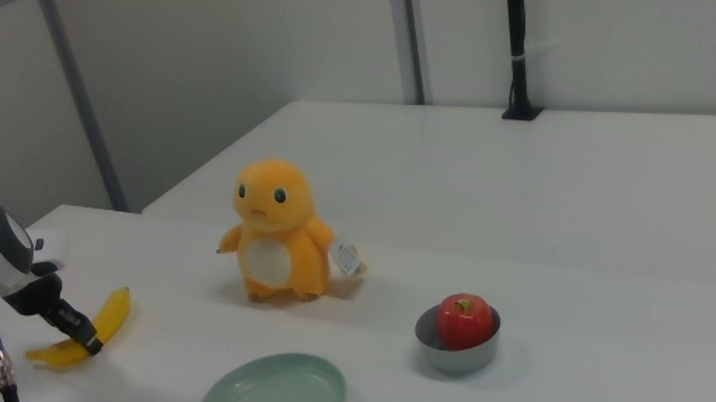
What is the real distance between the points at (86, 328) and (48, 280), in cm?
8.9
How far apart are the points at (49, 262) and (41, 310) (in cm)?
9.4
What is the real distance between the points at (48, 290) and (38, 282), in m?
0.021
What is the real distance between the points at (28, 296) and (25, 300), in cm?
0.8
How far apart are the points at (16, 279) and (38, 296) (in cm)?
13.9
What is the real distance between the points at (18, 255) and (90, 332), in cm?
24.3
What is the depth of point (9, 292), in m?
1.146
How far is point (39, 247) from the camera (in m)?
1.145
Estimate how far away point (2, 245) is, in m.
1.016
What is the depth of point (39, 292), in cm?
117.7
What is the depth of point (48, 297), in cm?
118.9
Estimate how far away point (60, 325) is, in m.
1.237
